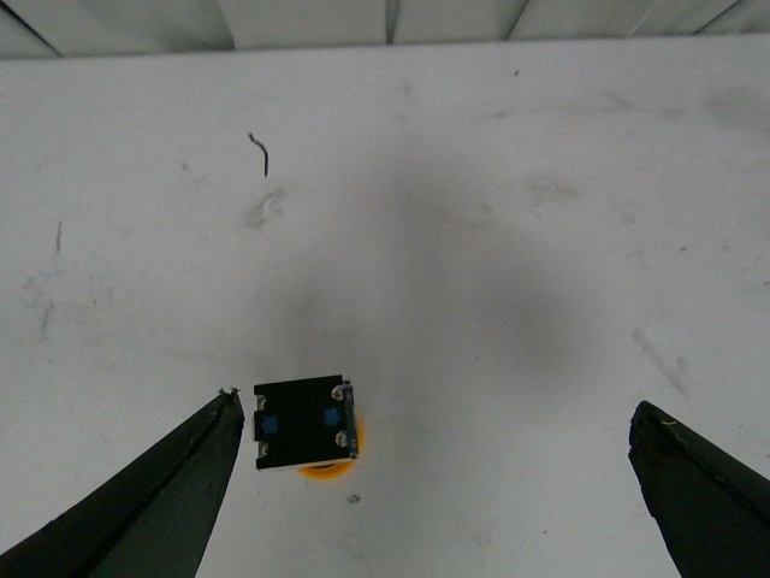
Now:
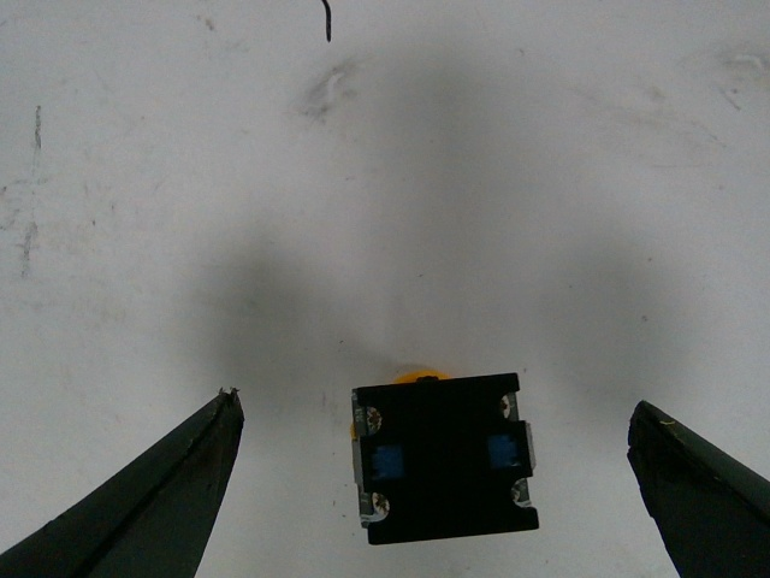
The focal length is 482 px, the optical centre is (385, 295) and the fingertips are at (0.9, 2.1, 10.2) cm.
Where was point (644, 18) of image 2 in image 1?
[477, 158]
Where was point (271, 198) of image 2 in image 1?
[222, 282]
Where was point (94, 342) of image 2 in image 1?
[91, 386]
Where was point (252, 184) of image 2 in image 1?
[209, 273]
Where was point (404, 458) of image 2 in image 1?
[278, 422]
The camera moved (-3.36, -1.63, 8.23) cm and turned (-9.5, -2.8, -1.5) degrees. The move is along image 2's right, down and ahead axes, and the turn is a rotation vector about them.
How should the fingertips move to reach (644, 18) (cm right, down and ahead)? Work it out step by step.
Same point in image 1: (477, 158)
Lens distortion: small
Corrected for the turn = (477, 158) rotated by (9.5, 2.8, 1.5) degrees = (513, 67)
Parallax in x = 513 − 644 = -131 px
Pixels from centre = 513 − 385 = 128 px
Depth = (focal length × move right − pixels from centre × move ahead) / parallax = (482 × (-3.36) − 128 × 8.23) / (-131) = (-1619.52 − 1053.44) / (-131) = -2672.96 / (-131) = 20.4 cm
Right of the camera ≈ 11.1 cm
Down from the camera ≈ -11.9 cm
From the fingertips = (right, down, depth) − fingertips = (11.1, -11.9, 20.4) − (0.9, 2.1, 10.2) = (10.2, -14.0, 10.2) cm
Would closing now pinch that exact spot? no
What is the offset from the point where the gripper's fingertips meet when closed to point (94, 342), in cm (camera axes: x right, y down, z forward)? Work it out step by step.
Same point in image 1: (91, 386)
Lens distortion: small
Corrected for the turn = (91, 386) rotated by (9.5, 2.8, 1.5) degrees = (126, 297)
Parallax in y = 297 − 342 = -45 px
Pixels from centre = 297 − 295 = 2 px
Depth = (focal length × move down − pixels from centre × move ahead) / parallax = (482 × (-1.63) − 2 × 8.23) / (-45) = (-785.66 − 16.46) / (-45) = -802.12 / (-45) = 17.8 cm
Right of the camera ≈ -10.9 cm
Down from the camera ≈ 1.7 cm
From the fingertips = (right, down, depth) − fingertips = (-10.9, 1.7, 17.8) − (0.9, 2.1, 10.2) = (-11.8, -0.4, 7.6) cm
Would closing now pinch that exact spot? no
